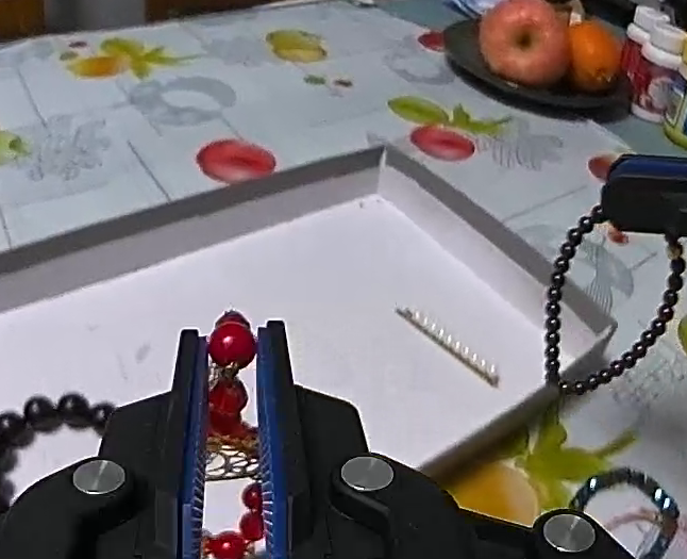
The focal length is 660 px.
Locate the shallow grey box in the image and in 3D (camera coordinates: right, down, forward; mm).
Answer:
(150, 230), at (-103, -25, 340)

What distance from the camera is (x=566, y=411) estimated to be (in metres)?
0.314

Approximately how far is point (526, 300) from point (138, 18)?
1278 millimetres

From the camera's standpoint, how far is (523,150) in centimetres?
51.9

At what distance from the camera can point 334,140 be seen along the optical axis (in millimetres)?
494

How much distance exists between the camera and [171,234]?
0.350 metres

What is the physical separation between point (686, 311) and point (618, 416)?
11.6 centimetres

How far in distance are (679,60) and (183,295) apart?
0.513 metres

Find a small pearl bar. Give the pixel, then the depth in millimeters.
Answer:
(448, 346), 334 millimeters

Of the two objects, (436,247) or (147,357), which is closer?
(147,357)

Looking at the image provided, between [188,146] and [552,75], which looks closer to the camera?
[188,146]

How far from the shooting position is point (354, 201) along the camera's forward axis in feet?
1.386

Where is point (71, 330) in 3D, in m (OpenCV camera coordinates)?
(-0.134, 0.028, 0.307)

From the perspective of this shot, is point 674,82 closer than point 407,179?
No

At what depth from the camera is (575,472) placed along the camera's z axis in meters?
0.285

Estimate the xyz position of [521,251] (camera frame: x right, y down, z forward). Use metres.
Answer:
(0.099, -0.013, 0.353)

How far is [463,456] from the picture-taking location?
0.887 feet

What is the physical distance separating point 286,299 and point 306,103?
0.245 meters

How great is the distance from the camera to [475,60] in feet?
1.941

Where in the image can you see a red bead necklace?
(230, 403)
